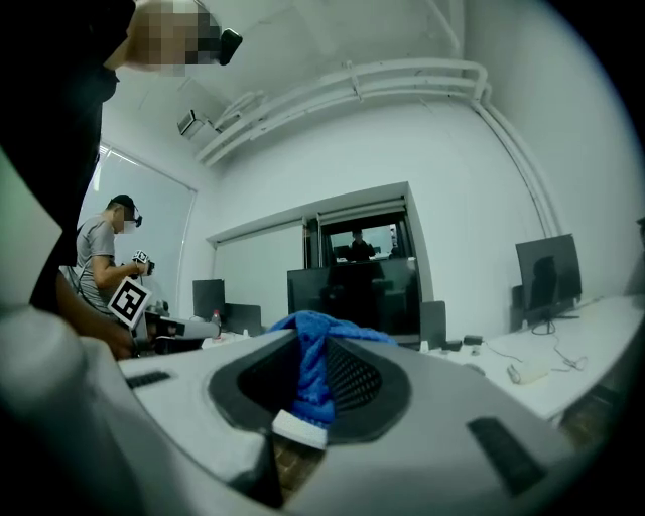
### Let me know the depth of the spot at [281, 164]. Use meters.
About 1.41 meters from the camera.

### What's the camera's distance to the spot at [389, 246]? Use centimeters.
115 centimeters, roughly.

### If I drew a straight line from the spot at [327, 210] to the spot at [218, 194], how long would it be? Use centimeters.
They're about 164 centimeters apart.

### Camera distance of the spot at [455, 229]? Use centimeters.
I'd say 71 centimeters.

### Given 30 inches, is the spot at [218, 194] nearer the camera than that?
No

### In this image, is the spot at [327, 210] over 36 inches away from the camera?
Yes

